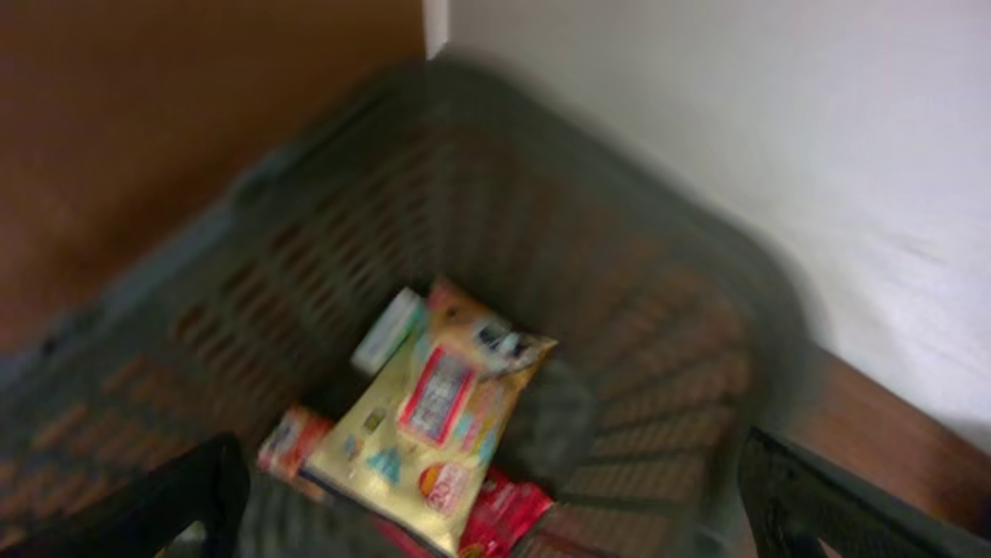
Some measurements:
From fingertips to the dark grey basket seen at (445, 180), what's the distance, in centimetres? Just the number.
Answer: 31.5
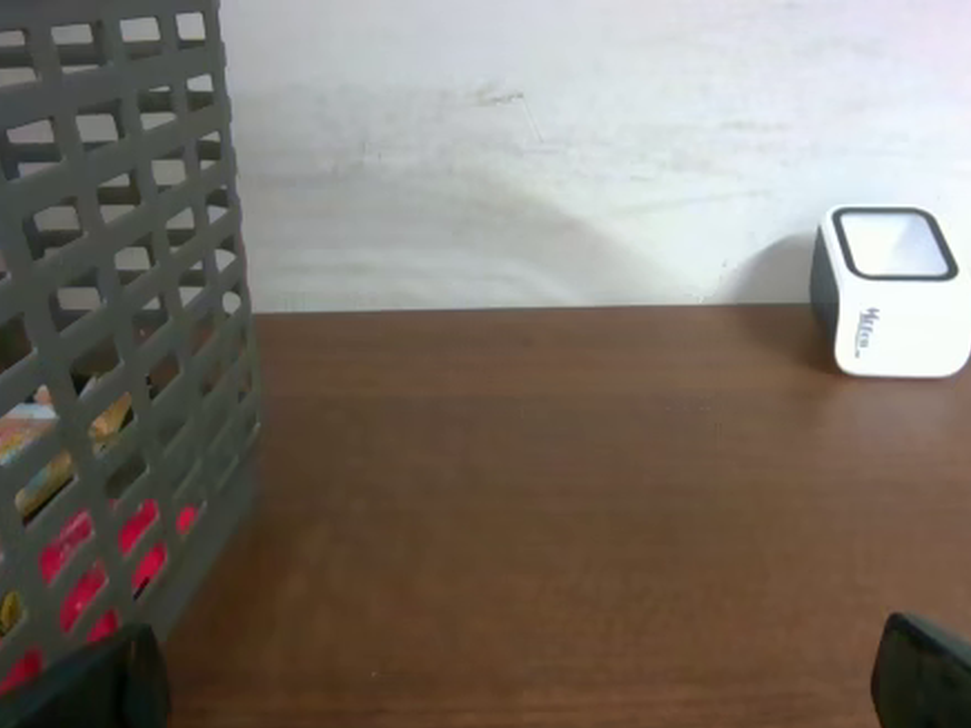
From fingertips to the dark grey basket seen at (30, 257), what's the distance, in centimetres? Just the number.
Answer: 17.9
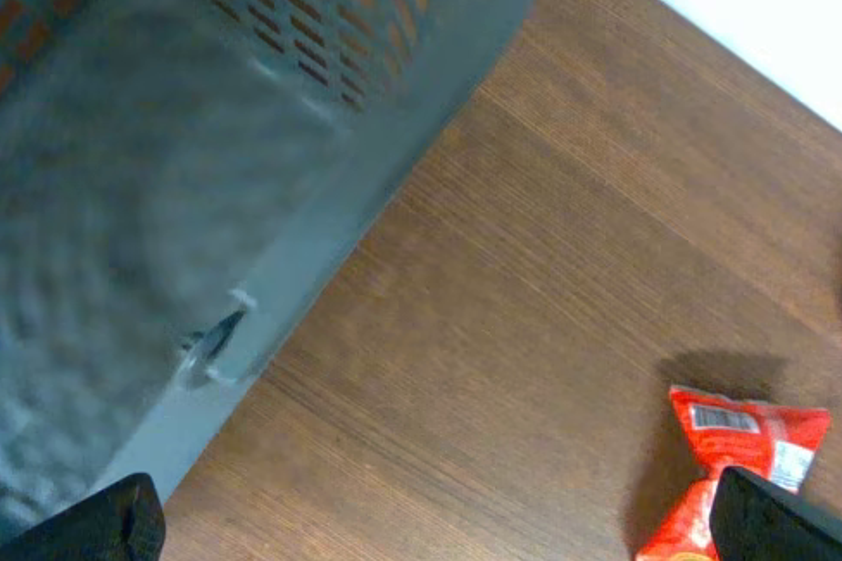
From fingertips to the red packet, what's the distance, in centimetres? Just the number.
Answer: 37.3
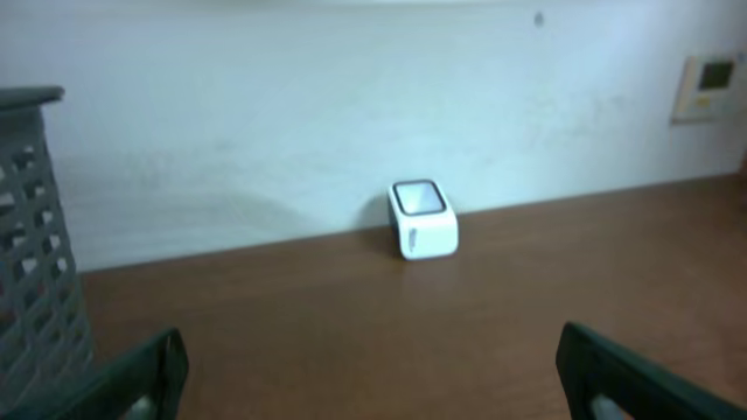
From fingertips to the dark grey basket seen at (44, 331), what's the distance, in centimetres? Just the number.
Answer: 31.1
